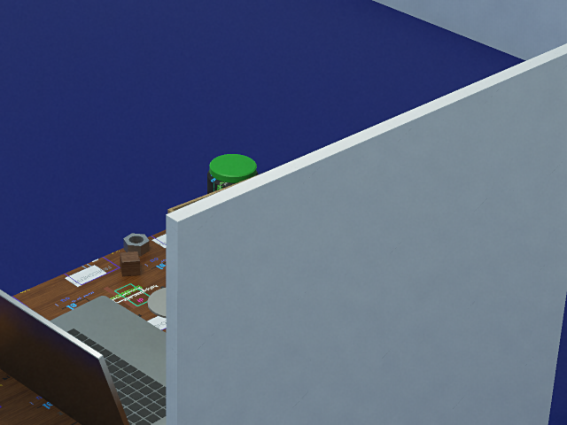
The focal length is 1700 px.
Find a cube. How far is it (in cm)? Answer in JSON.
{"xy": [129, 264], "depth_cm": 279.0}
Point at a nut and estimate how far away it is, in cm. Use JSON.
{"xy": [136, 243], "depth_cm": 285.3}
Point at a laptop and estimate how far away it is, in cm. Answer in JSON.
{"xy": [84, 368], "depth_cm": 229.3}
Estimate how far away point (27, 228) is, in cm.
443.1
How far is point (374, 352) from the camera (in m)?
2.274
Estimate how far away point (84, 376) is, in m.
2.314
